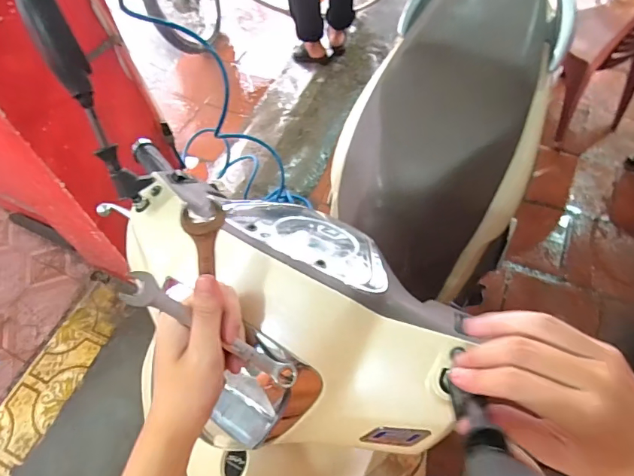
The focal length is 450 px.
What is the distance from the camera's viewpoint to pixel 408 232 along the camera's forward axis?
2.867 feet

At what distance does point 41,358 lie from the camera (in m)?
1.45

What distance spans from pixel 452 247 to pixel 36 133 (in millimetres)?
913

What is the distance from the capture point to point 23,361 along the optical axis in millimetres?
1470

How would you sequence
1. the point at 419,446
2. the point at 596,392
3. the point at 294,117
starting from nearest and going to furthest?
1. the point at 596,392
2. the point at 419,446
3. the point at 294,117

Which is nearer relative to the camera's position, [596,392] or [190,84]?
[596,392]

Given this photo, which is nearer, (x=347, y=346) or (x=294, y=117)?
(x=347, y=346)

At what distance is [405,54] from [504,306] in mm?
952

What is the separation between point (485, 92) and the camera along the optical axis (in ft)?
3.02

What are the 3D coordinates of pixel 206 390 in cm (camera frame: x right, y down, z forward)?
(-8.0, 11.0, 32.3)

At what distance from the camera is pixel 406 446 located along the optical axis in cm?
38.4

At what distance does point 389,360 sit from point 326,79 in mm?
1953

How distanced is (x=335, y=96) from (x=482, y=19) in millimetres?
1109

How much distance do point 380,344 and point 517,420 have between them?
12.8 cm

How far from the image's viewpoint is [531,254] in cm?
166.6

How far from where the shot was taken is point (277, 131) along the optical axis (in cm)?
197.8

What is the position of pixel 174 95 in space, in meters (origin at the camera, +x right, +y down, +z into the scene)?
(-0.758, -0.759, 2.374)

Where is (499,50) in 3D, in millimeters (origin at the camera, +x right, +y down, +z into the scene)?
(392, -403, 959)

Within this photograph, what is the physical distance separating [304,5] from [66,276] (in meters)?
1.45

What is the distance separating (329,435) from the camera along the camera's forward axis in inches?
15.59

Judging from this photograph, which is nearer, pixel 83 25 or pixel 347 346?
pixel 347 346

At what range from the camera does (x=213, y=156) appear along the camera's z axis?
1.95 meters

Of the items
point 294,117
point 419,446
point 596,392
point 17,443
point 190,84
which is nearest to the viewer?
point 596,392
